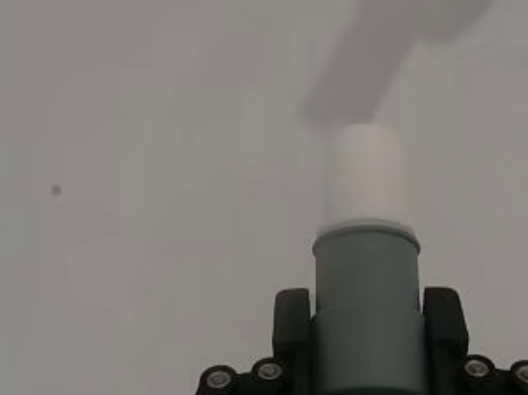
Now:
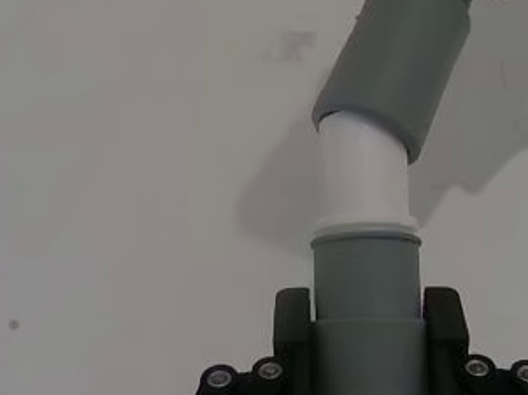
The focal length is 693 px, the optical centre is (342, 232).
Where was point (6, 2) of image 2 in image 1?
out of view
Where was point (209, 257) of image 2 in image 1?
[270, 121]
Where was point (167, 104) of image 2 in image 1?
out of view
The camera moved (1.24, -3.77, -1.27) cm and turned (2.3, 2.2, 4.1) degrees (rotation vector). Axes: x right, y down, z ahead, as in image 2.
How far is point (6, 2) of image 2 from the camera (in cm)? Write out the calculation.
Same point in image 1: out of view, so can't triangulate
Depth by eye ≈ 34.1 cm
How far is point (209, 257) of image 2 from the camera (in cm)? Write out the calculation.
Same point in image 1: (270, 121)
Lens distortion: small
Corrected for the turn = (270, 121) rotated by (-2.3, -2.2, -4.1) degrees = (237, 155)
Disparity in y = 155 - 257 = -102 px
Pixels from centre = 155 - 232 = -77 px
Depth = (focal length · move down - pixels from centre · move ahead) / disparity = (693 · (-3.77) - (-77) · (-1.27)) / (-102) = (-2612.61 - 97.79) / (-102) = -2710.4 / (-102) = 26.6 cm
